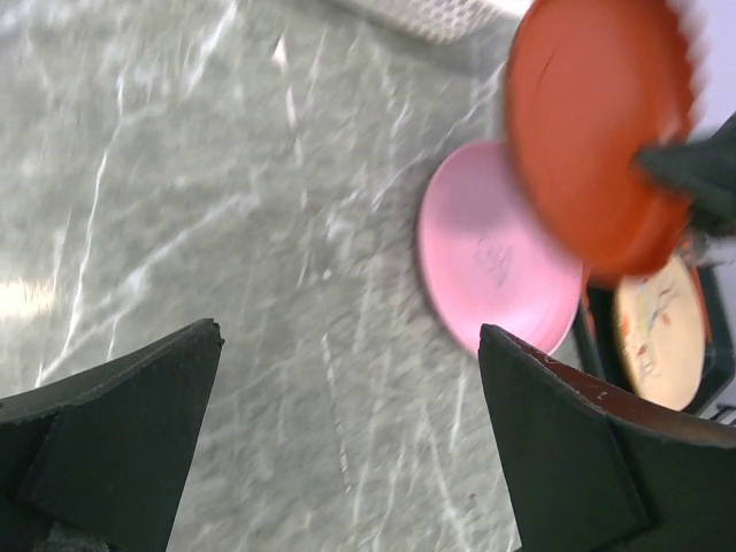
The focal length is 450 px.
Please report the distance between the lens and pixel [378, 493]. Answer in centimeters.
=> It's roughly 32.0 cm from the lens.
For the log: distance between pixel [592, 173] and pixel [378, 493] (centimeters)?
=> The distance is about 25.4 cm.
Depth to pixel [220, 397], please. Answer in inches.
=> 10.6 in or so.
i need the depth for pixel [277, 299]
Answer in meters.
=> Its depth is about 0.297 m.
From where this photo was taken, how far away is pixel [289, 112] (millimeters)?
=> It's about 320 mm away.
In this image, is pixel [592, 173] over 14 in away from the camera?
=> no
